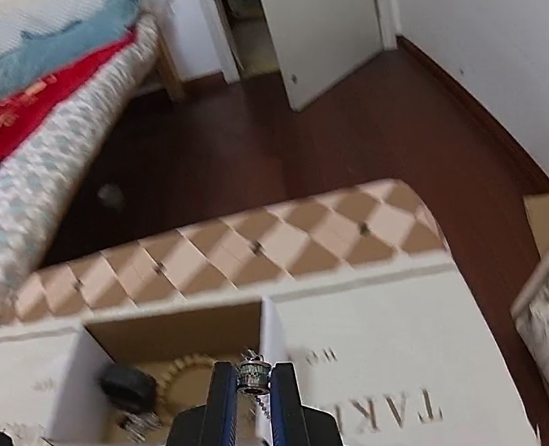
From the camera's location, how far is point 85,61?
1451 millimetres

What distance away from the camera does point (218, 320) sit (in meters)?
0.349

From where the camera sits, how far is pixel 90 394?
336 mm

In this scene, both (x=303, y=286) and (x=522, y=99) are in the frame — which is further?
(x=522, y=99)

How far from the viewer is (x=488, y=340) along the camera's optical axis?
330 mm

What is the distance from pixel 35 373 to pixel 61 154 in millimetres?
643

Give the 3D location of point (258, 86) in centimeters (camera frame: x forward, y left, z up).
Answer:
(210.3, 7.7, 70.0)

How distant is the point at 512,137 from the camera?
1.180 meters

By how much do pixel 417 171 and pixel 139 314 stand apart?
111.1 cm

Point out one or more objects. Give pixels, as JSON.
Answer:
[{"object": "polished silver charm", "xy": [255, 376]}]

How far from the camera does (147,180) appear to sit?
5.319 feet

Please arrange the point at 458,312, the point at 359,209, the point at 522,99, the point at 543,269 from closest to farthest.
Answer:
the point at 458,312, the point at 359,209, the point at 543,269, the point at 522,99

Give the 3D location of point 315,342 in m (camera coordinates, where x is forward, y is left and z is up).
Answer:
(0.372, -0.038, -0.107)

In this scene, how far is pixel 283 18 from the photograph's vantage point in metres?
1.536

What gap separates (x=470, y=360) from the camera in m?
0.320

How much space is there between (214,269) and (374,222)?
18.8 centimetres

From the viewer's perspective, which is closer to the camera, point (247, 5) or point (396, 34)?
point (396, 34)

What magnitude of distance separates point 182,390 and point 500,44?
1.270 metres
